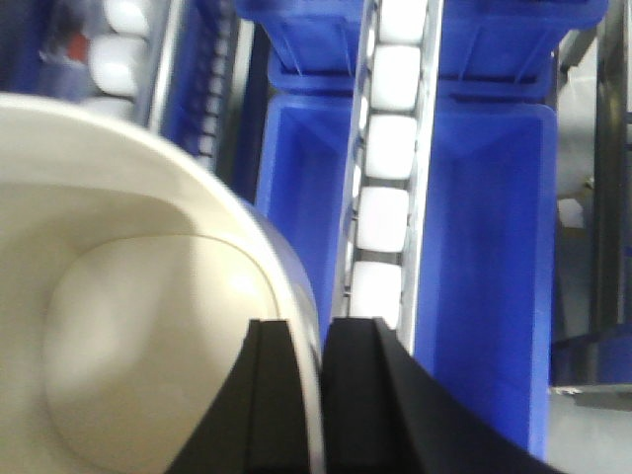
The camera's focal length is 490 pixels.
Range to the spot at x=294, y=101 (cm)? 64.4
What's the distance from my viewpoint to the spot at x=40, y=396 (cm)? 17.5
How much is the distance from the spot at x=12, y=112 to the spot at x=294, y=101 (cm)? 55.3
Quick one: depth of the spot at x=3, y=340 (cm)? 16.8
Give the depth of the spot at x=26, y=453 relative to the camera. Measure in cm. 16.3
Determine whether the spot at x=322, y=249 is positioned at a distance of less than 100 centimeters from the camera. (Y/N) Y
